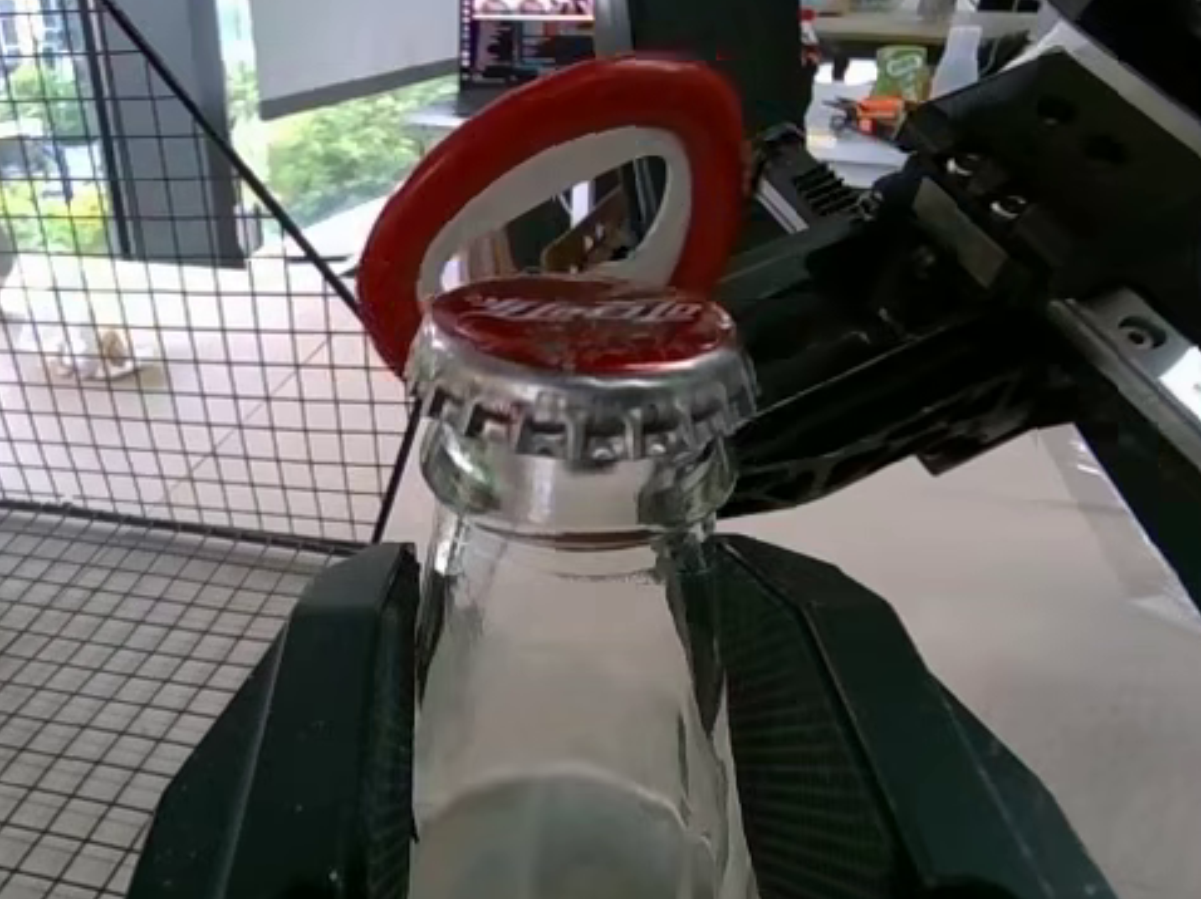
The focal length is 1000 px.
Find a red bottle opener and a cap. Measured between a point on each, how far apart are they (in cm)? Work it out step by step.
Red bottle opener: pixel (601, 114), depth: about 9.9 cm
Cap: pixel (584, 370), depth: about 8.4 cm
Gap in the image plane: about 2.8 cm
Depth gap = 9.9 - 8.4 = 1.5 cm
Total distance = sqrt(gap in the image plane^2 + depth gap^2) = sqrt(2.8^2 + 1.5^2) = 3.2 cm
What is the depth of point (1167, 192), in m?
0.134
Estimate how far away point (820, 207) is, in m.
0.175
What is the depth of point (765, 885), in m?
0.089
